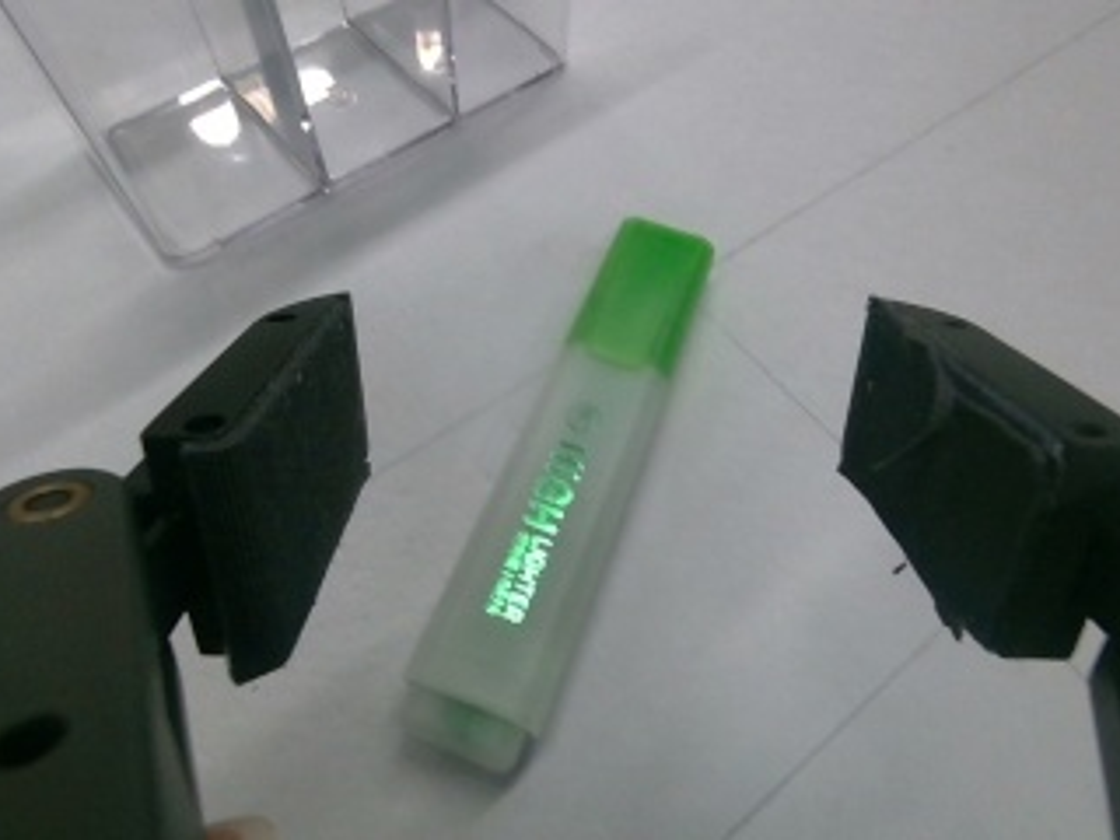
**Question:** From the camera, how far is the green highlighter located at [568, 502]?
**Answer:** Approximately 0.143 metres.

**Question:** Would the green highlighter located at [568, 502] go between two walls 0.01 metres apart?
**Answer:** No.

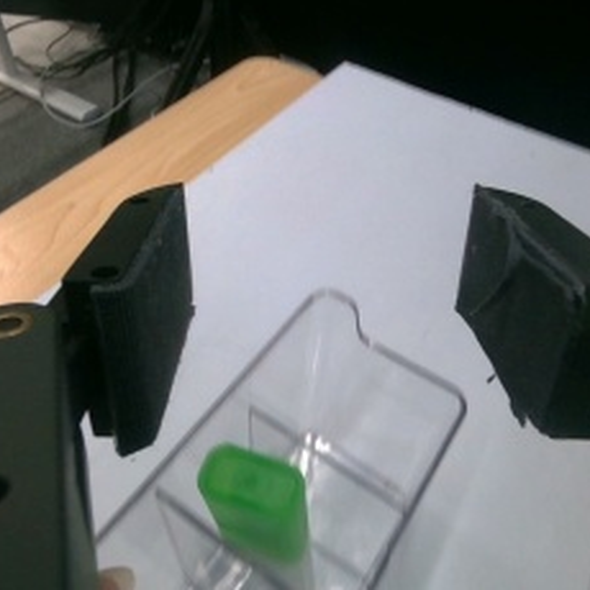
**Question:** From the camera, how far is the green tube located at [257, 498]?
**Answer:** Approximately 0.129 metres.

**Question:** Would the green tube located at [257, 498] go between two walls 0.063 metres apart?
**Answer:** Yes.

